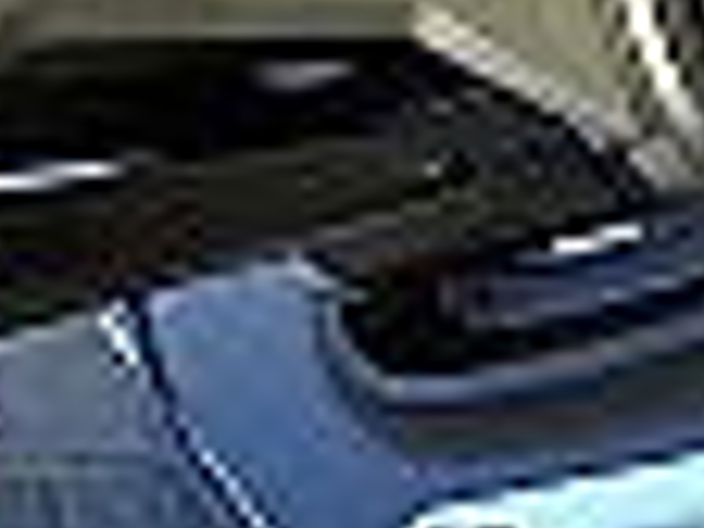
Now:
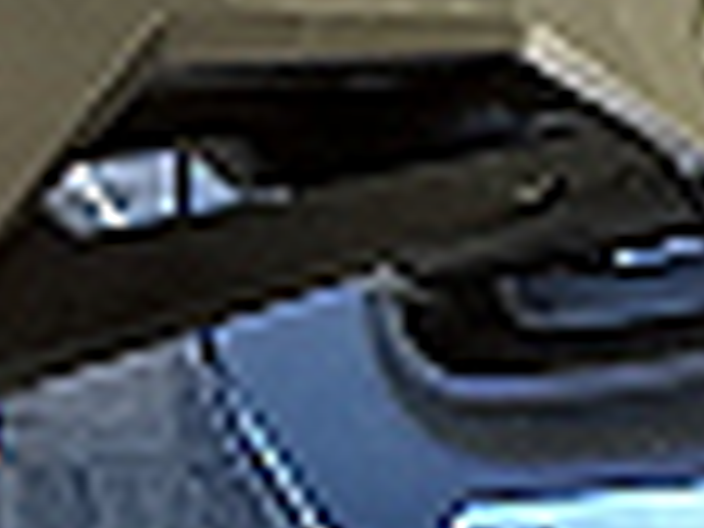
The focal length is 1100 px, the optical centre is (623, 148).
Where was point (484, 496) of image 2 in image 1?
[437, 497]
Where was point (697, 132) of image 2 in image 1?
[600, 106]
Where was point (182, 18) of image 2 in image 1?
out of view
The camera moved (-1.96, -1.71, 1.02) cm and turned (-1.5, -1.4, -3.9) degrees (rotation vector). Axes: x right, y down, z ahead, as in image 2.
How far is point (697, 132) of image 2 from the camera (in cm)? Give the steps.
Same point in image 1: (600, 106)
Lens distortion: small
Corrected for the turn = (600, 106) rotated by (1.5, 1.4, 3.9) degrees = (631, 77)
Parallax in x = 631 - 697 = -66 px
Pixels from centre = 631 - 623 = 8 px
Depth = (focal length * move right - pixels from centre * move ahead) / parallax = (1100 * (-1.96) - 8 * 1.02) / (-66) = (-2156 - 8.16) / (-66) = -2164.16 / (-66) = 32.8 cm
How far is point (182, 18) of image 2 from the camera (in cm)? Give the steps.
Same point in image 1: out of view, so can't triangulate
Depth ≈ 18.4 cm
